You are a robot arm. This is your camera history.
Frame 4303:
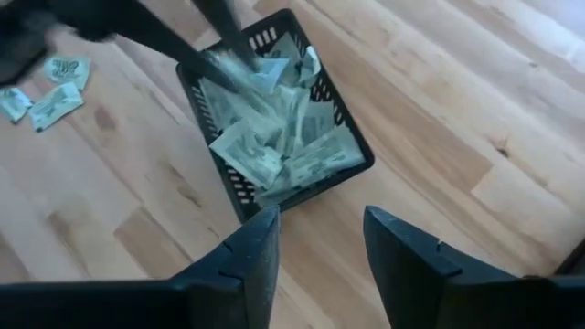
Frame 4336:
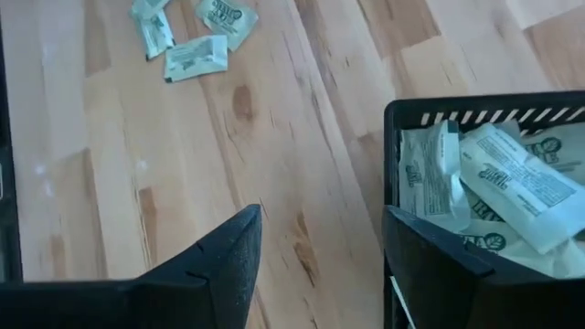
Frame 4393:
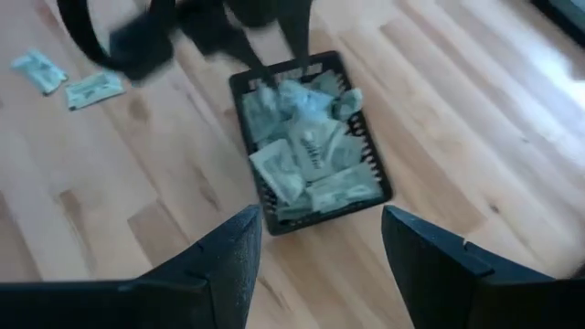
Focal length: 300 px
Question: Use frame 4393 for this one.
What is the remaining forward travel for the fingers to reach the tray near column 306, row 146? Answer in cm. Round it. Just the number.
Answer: 17

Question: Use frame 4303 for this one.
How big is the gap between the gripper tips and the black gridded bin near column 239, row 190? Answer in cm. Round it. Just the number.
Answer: 14

